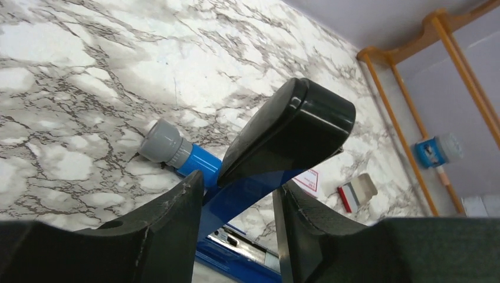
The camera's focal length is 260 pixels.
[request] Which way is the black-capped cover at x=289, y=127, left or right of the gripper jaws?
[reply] Pretty sure it's right.
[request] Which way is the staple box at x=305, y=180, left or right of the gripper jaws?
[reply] Pretty sure it's right.
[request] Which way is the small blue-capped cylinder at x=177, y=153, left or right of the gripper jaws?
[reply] Pretty sure it's left.
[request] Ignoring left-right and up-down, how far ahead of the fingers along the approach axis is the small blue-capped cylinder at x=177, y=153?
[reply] About 4.2 centimeters.
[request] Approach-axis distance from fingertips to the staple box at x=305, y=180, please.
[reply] 8.3 centimeters more.
